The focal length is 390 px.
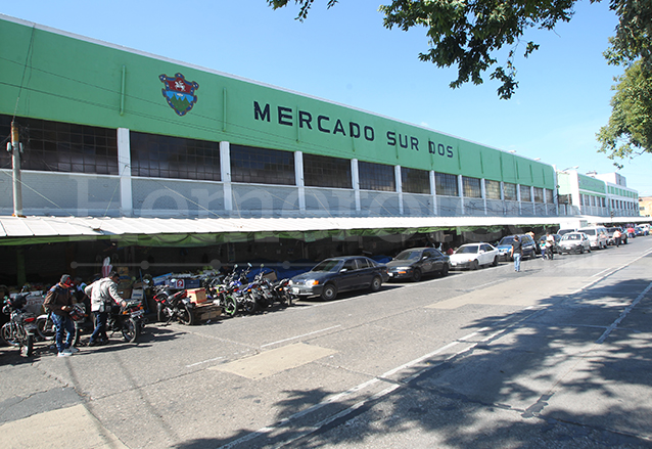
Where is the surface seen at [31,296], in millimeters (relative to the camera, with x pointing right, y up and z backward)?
(-7832, -1900, -10445)

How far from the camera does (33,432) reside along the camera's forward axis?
4512mm

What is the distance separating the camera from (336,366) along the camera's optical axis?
6320mm

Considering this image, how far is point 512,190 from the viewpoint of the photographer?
42.5 m

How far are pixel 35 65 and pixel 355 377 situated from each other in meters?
15.6

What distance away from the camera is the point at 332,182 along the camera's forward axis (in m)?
23.5

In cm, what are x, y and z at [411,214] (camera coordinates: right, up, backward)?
(626, 75, -2883)

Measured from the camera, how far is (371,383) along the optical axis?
5.48 metres

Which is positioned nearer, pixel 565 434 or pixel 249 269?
pixel 565 434

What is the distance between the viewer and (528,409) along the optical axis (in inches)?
173

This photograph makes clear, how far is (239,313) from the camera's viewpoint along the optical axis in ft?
41.3

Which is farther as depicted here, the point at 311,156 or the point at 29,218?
the point at 311,156

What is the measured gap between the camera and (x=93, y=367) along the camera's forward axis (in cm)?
713

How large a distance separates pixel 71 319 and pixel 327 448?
727 centimetres

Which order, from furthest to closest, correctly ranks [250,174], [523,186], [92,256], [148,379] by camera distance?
[523,186] → [250,174] → [92,256] → [148,379]

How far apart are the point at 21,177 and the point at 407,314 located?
13.5 meters

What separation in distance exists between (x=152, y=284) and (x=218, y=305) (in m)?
3.03

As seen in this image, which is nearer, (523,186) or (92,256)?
(92,256)

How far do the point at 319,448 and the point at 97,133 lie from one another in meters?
15.6

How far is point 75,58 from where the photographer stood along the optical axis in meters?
14.9

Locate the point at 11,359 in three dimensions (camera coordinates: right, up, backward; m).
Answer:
(-6.49, -2.79, -8.12)

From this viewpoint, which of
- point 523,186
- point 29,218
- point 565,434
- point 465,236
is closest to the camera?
point 565,434

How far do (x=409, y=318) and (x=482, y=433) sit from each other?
19.5 feet
